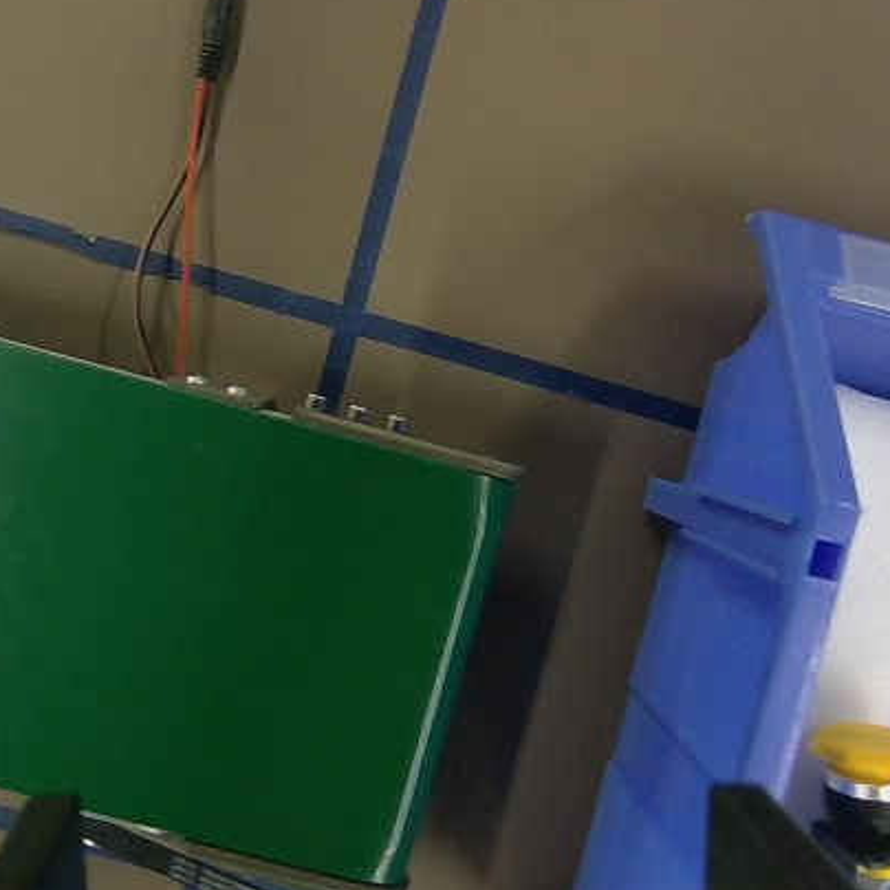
Q1. Check whether the yellow button at pixel (x=866, y=787) lies right of the TCP.
[a] Yes [b] No
A1. [a] Yes

Q2. how much further does the gripper need to advance to be level with the yellow button at pixel (x=866, y=787)
[a] 126 mm [b] 307 mm [c] 81 mm [d] 197 mm
A2. [d] 197 mm

